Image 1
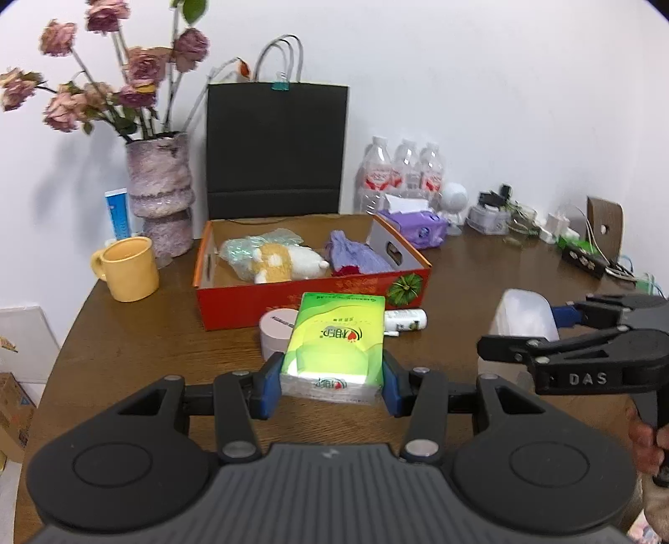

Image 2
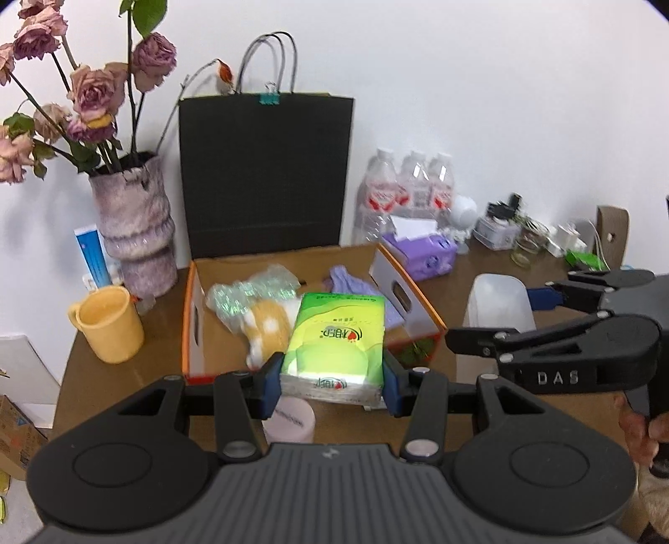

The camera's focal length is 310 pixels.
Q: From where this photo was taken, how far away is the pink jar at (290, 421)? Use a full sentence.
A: Seen from the camera, the pink jar at (290, 421) lies at a depth of 29.7 cm.
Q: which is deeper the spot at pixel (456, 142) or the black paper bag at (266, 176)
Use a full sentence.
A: As for the spot at pixel (456, 142) and the black paper bag at (266, 176), the farther away is the spot at pixel (456, 142).
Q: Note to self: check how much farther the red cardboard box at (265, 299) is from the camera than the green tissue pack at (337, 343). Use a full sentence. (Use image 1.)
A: The additional distance from the camera to the red cardboard box at (265, 299), beyond the green tissue pack at (337, 343), is 24.7 cm.
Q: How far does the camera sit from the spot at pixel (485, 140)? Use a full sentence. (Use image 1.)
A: The range from the camera to the spot at pixel (485, 140) is 73.5 cm.
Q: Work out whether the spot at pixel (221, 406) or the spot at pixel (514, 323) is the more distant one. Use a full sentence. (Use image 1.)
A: Comparing the spot at pixel (221, 406) with the spot at pixel (514, 323), the object at greater depth is the spot at pixel (514, 323).
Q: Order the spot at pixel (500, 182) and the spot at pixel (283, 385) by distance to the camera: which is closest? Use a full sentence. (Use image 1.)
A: For the spot at pixel (500, 182) versus the spot at pixel (283, 385), closer to the camera is the spot at pixel (283, 385).
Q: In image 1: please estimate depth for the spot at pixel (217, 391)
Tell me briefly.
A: The spot at pixel (217, 391) sits 8.6 cm from the camera.
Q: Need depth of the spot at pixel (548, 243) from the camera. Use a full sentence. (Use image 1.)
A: From the lens, the spot at pixel (548, 243) is about 81.2 cm away.
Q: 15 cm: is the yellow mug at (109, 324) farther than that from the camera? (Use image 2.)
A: Yes.
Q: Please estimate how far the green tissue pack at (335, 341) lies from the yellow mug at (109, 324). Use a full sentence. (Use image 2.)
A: The estimated distance from the yellow mug at (109, 324) to the green tissue pack at (335, 341) is 36.3 cm.
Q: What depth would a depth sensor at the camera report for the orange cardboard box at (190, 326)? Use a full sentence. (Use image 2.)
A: The orange cardboard box at (190, 326) appears at a camera distance of 37.3 cm.
